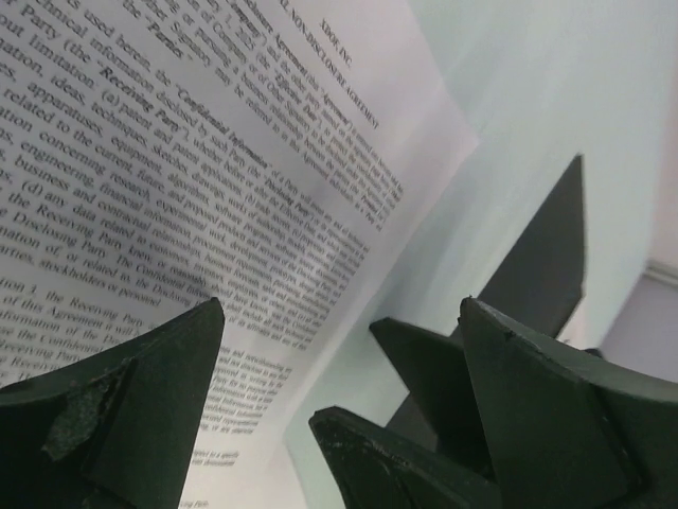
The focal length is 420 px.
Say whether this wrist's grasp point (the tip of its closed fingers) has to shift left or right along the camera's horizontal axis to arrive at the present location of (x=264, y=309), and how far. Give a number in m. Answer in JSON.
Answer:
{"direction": "left", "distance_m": 0.032}

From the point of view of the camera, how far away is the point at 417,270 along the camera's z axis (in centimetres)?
25.4

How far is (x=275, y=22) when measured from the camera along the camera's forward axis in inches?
5.36

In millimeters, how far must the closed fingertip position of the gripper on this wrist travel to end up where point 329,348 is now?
82

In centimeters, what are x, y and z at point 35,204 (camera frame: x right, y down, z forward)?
(-8.3, -1.5, 11.1)

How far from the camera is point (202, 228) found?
14.7 cm

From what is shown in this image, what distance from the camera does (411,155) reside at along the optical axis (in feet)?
0.68

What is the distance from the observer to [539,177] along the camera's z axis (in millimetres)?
319

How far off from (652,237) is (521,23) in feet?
2.30

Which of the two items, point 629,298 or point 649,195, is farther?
point 629,298

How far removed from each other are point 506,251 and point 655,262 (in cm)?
72.0

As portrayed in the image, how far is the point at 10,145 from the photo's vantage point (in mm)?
103

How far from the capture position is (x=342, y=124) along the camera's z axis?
0.563 ft

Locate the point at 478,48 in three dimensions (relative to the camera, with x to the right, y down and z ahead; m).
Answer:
(0.069, -0.107, 0.210)

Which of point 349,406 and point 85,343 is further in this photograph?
point 349,406

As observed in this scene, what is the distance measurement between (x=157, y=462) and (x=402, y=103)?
0.17 meters

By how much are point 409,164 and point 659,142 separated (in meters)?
0.48

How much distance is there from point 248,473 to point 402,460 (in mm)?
110

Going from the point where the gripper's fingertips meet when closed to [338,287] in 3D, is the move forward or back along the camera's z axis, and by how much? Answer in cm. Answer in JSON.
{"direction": "forward", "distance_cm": 6.1}

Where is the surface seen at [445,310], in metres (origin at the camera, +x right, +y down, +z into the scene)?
(0.075, 0.038, 0.302)

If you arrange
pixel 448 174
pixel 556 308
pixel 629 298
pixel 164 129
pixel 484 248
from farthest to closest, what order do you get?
pixel 629 298 → pixel 556 308 → pixel 484 248 → pixel 448 174 → pixel 164 129

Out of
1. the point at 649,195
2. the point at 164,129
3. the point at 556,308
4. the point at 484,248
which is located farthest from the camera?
the point at 649,195

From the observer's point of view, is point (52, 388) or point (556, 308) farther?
point (556, 308)

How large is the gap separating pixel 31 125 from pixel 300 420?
18.7 cm

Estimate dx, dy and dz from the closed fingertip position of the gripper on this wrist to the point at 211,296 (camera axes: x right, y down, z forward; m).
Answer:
(-0.049, -0.003, 0.011)

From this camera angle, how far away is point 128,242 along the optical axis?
0.431ft

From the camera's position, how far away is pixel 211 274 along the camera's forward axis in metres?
0.16
